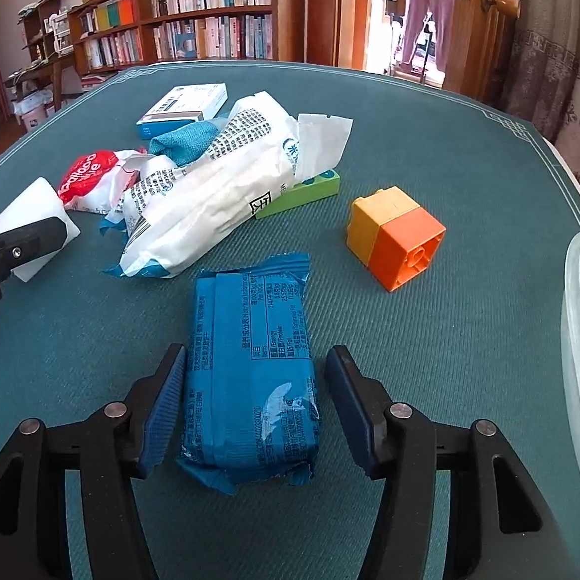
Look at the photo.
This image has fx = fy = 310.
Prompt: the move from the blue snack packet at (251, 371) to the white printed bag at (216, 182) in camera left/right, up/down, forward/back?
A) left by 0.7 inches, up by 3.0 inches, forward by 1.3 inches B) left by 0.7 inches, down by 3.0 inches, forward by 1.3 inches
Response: A

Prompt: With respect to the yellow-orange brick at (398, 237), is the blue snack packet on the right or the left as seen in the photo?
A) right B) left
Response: B

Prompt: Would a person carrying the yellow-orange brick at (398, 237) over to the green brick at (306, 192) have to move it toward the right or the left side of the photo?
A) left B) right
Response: A

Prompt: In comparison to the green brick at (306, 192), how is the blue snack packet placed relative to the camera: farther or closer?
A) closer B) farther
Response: A

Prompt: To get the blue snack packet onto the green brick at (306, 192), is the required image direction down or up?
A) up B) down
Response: A

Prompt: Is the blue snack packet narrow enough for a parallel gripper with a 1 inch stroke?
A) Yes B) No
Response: B

